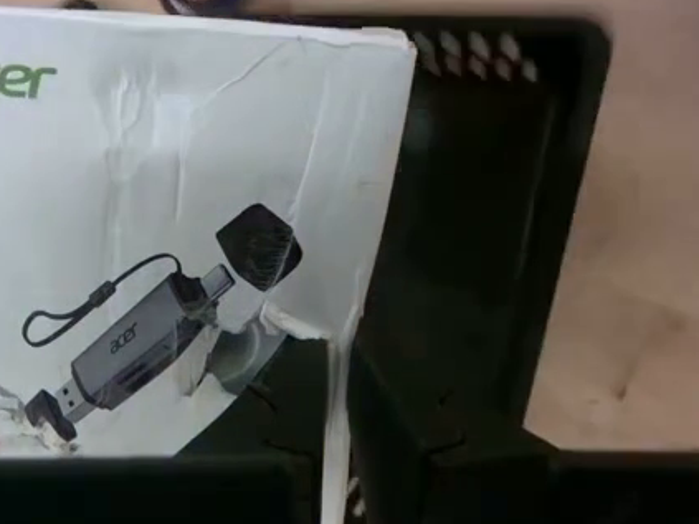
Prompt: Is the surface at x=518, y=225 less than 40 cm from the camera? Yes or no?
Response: Yes.

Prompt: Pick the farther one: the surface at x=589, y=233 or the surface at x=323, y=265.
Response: The surface at x=589, y=233.

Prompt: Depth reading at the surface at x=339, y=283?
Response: 9.9 cm.

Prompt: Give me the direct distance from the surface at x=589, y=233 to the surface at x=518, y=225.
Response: 2.0 cm.

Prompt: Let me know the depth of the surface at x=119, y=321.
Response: 10.4 cm.

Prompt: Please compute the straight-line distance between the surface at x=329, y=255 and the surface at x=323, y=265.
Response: 0.2 cm.

